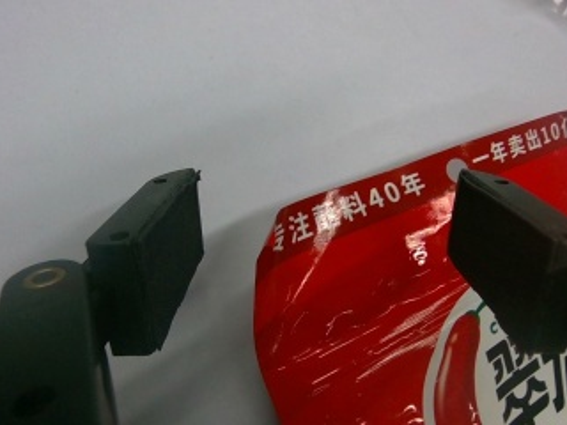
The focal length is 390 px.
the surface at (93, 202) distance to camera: 112 millimetres.
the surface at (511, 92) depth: 163 millimetres.
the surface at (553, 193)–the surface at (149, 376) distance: 142 millimetres.
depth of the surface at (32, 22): 130 millimetres.
